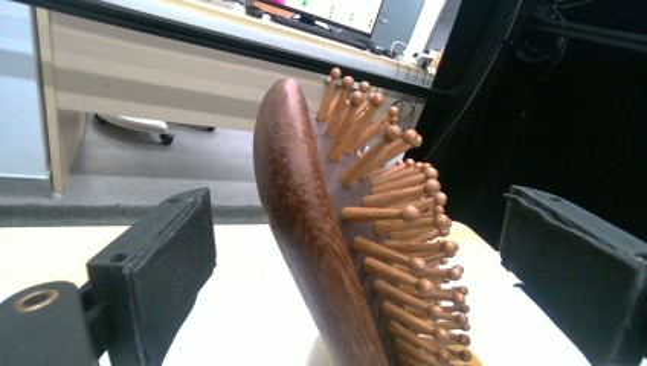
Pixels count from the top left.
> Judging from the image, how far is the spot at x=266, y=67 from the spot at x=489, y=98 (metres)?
Just about 0.845 m.
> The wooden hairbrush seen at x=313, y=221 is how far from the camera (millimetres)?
The depth is 61 mm.
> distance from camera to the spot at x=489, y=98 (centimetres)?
Estimated at 124.1 cm.
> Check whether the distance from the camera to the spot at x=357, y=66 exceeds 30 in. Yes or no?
Yes
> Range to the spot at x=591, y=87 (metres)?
It's roughly 1.047 m from the lens.
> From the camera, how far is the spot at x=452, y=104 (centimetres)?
Looks like 126.0 cm.
